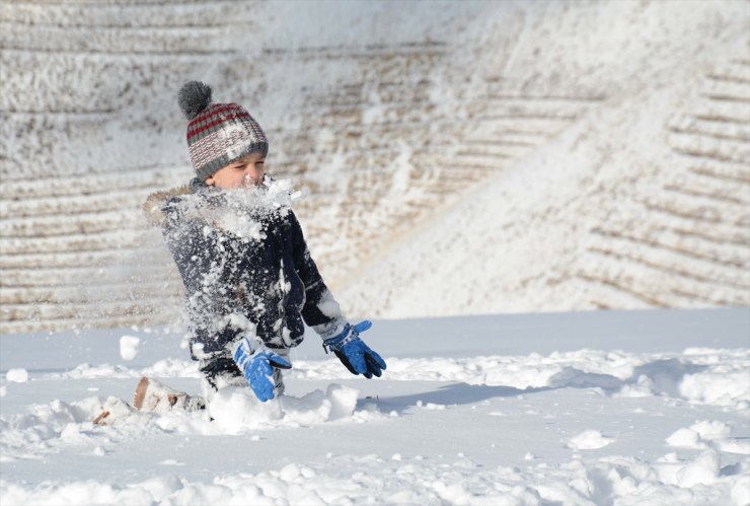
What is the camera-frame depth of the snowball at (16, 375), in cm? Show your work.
Edges: (5, 376), (29, 376)
True size parallel to the image plane ≈ 8.7 cm
Size in pixels = 29 - 5 = 24 px
Focal length ≈ 1980 px
Depth = focal length × true size / size in pixels = 1980 × 8.7 / 24 = 717.8 cm
